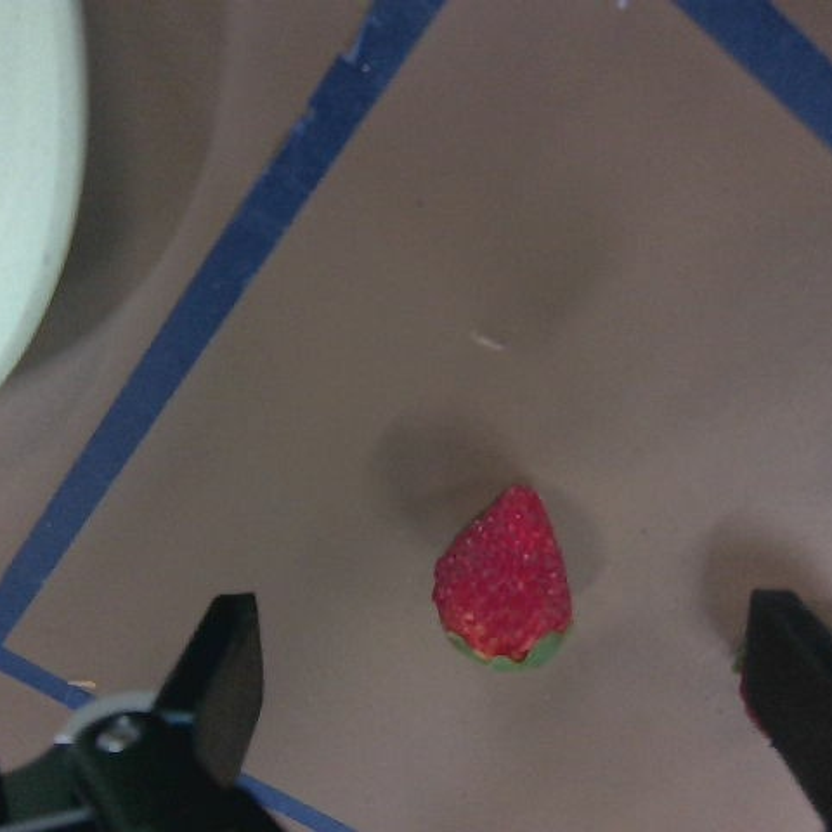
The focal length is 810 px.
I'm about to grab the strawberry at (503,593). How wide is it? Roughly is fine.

about 1 in

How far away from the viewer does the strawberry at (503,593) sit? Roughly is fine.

about 7 in

